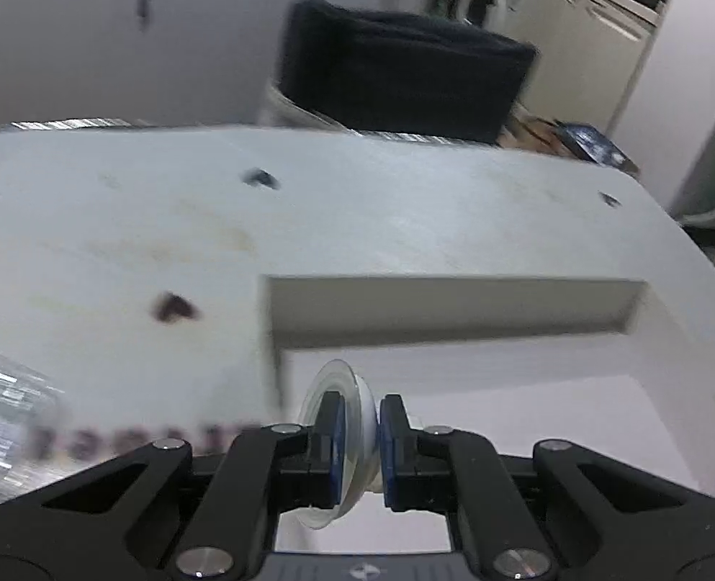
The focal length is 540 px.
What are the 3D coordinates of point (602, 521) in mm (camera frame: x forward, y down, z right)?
(66, 33, 35)

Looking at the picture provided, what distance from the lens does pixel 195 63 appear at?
1.001 meters

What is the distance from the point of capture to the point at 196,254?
37.8cm

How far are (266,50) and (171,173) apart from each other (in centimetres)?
70.1

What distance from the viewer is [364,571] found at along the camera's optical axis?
0.060 metres

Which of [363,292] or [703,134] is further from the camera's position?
[703,134]

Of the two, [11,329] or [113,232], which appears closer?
[11,329]

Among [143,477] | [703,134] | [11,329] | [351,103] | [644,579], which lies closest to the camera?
[644,579]

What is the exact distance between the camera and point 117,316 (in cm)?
31.9

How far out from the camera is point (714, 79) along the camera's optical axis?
4.423 feet

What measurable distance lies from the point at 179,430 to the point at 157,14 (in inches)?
36.79

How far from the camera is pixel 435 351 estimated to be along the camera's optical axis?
0.356 meters

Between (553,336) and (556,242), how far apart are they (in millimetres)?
139

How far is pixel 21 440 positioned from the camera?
24.1 cm

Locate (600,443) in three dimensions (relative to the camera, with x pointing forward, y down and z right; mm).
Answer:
(326, 103, 163)

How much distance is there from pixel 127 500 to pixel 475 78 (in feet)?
2.442

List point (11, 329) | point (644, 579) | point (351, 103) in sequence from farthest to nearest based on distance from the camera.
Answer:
point (351, 103) → point (11, 329) → point (644, 579)

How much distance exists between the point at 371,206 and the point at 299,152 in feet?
0.325

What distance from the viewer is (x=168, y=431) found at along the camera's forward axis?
0.895 feet

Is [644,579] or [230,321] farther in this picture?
[230,321]

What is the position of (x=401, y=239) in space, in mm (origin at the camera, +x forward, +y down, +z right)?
(444, -42, 36)

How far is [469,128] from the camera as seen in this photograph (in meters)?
0.769

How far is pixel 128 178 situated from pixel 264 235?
0.135 meters
